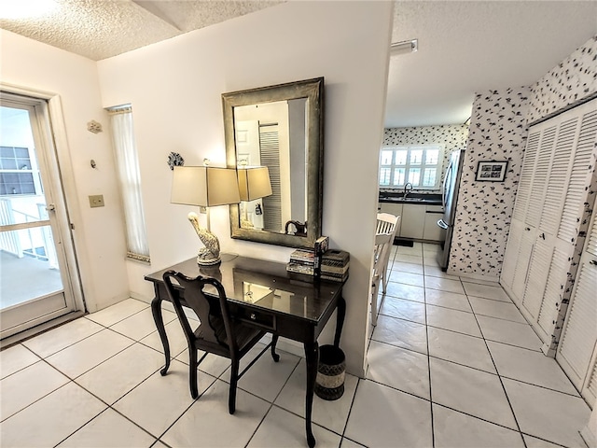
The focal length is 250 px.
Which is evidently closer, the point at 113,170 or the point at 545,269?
the point at 545,269

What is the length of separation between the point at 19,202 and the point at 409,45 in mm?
3530

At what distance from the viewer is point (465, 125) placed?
16.3 feet

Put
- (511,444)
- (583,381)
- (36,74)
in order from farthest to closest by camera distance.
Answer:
(36,74), (583,381), (511,444)

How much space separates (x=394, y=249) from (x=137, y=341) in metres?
4.12

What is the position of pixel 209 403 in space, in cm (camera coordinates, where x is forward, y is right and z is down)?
(156, -57, 114)

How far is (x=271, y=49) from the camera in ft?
5.25

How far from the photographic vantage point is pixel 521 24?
168cm

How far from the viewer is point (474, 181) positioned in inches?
126

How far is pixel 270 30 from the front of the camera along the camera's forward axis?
1582mm

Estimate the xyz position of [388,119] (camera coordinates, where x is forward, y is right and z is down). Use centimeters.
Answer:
(470, 172, -201)

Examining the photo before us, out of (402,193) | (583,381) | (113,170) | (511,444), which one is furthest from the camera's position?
(402,193)

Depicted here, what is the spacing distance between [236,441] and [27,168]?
279 centimetres

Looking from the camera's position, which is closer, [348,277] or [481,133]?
[348,277]

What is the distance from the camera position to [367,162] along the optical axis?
1470 mm

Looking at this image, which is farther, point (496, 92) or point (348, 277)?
point (496, 92)

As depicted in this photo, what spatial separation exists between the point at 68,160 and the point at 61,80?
676 mm

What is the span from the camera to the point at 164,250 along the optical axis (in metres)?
2.44

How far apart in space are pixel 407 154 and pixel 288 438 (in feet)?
18.7

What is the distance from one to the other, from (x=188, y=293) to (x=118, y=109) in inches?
85.9

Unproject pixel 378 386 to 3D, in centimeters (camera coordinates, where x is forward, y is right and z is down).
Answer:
(169, 55, 112)

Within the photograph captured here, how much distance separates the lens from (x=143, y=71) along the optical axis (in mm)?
2137

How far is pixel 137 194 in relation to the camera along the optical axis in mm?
2582
